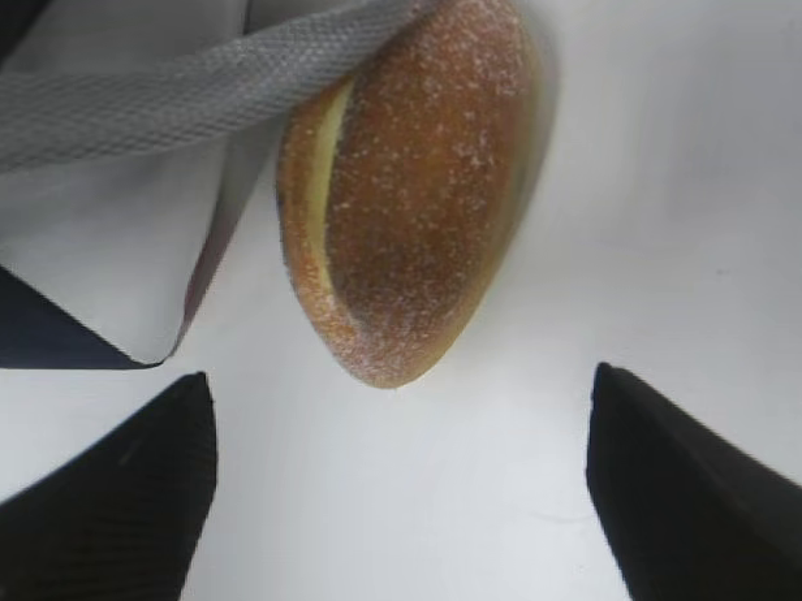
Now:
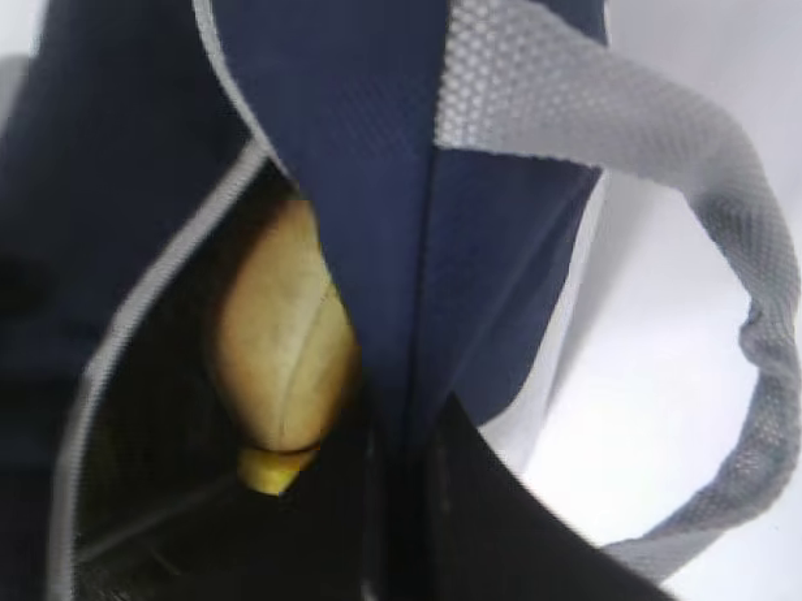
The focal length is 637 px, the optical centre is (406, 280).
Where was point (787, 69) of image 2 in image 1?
out of view
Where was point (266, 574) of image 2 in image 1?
on the gripper
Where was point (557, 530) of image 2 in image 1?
on the gripper
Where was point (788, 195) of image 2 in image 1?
out of view
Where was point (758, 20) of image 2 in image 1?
out of view
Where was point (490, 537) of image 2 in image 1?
on the gripper
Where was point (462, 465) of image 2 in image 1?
on the gripper
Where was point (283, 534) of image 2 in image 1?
on the gripper
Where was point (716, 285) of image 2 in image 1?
out of view
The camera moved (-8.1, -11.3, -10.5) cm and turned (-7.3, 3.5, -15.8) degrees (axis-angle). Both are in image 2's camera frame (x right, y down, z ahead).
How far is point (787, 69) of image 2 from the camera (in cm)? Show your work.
Same point in image 1: out of view, so can't triangulate
Estimated depth: about 28.0 cm
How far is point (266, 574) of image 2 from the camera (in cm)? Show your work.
Same point in image 1: it moves with the camera, so can't triangulate
Estimated depth: about 6.2 cm
